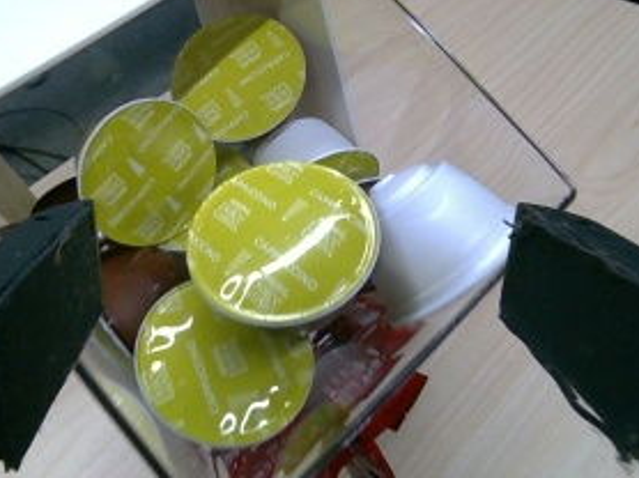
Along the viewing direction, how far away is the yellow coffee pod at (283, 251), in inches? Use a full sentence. The yellow coffee pod at (283, 251) lies at roughly 5.2in from the camera.
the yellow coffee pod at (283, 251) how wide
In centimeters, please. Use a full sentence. The width of the yellow coffee pod at (283, 251) is 5.1cm.
